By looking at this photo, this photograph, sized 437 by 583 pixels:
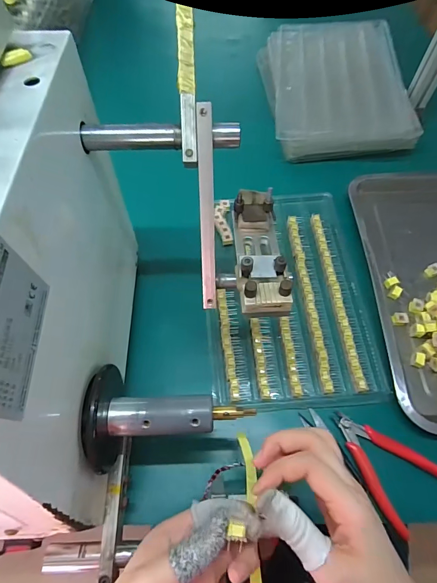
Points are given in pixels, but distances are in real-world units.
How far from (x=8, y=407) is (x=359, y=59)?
72.7 centimetres

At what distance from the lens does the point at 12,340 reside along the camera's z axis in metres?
0.177

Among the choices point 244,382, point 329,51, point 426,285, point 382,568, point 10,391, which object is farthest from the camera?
point 329,51

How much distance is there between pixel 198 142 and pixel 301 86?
0.427m

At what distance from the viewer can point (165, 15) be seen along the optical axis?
817 millimetres

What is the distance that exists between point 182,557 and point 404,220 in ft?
1.627

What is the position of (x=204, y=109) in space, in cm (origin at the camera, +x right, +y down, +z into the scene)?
(-1.1, -14.1, 26.8)

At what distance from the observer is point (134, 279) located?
1.473ft

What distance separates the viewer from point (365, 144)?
1.703ft

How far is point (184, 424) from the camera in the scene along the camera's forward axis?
0.283m

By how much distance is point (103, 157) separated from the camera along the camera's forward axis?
0.326 meters

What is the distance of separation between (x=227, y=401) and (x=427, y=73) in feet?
1.901

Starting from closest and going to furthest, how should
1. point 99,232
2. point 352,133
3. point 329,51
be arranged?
1. point 99,232
2. point 352,133
3. point 329,51

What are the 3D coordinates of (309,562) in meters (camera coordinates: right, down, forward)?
(0.056, 0.165, 0.210)

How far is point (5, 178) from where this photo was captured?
18.2 cm

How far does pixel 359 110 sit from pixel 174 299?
42.3 cm

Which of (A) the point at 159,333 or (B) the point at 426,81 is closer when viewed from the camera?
(A) the point at 159,333

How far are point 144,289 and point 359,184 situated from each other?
0.355 metres

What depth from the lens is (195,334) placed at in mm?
448

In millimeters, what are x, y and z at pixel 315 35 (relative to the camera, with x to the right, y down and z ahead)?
(182, -482, 650)

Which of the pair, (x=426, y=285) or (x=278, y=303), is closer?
(x=278, y=303)

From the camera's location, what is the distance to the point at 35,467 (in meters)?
0.293

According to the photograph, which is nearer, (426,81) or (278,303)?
(278,303)
